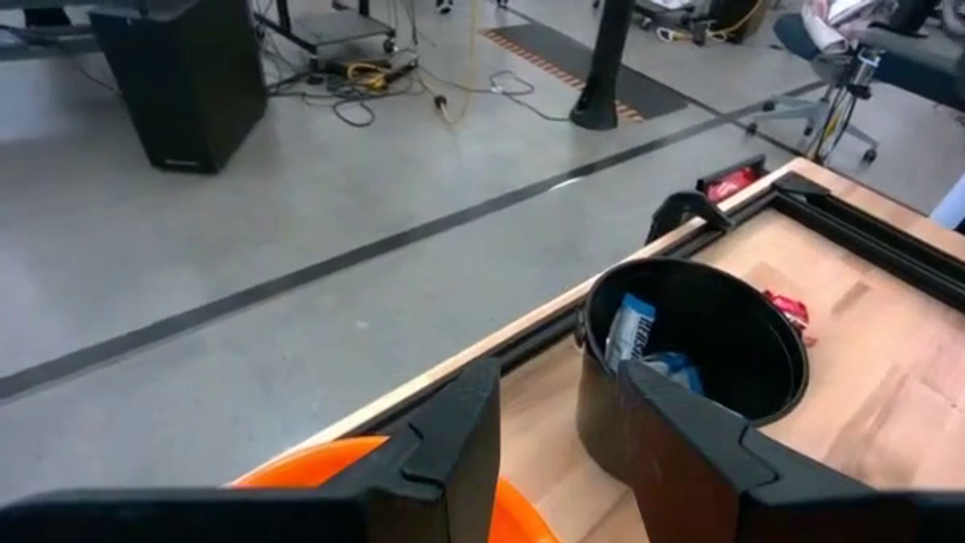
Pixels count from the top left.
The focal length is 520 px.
Prompt: Under 77cm from my fingertips to the black bucket at pixel (698, 359)?
Response: yes

